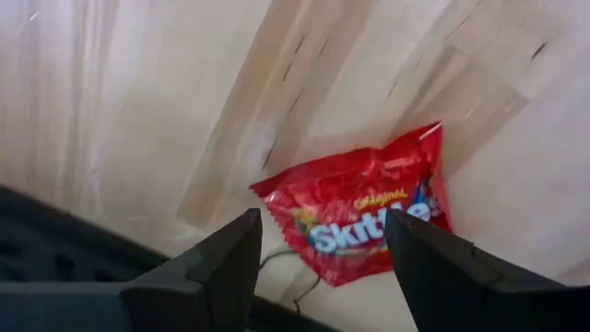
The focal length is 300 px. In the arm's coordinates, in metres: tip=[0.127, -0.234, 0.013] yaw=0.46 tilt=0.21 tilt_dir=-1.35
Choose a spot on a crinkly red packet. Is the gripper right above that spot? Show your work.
Crinkly red packet: at (363, 217)
Where the gripper would land: (324, 197)
Gap right in the picture: about 0.016 m
Gap up in the picture: about -0.009 m
Picture right, in the arm's axes = (cos(yaw), sin(yaw)) = (cos(0.46), sin(0.46)) = (0.896, 0.444)
Picture up, in the arm's axes = (-sin(yaw), cos(yaw)) = (-0.444, 0.896)
Move = gap right * picture right + gap up * picture up = 0.016 * (0.896, 0.444) + (-0.009) * (-0.444, 0.896) = (0.018, -0.001) m
Target = tip + move = (0.127, -0.234) + (0.018, -0.001) = (0.145, -0.235) m
Length of the move = sqrt(0.018^2 + (-0.001)^2) = 0.018 m
Lined up (within 0.02 m)? 0.018 < 0.02, so yes
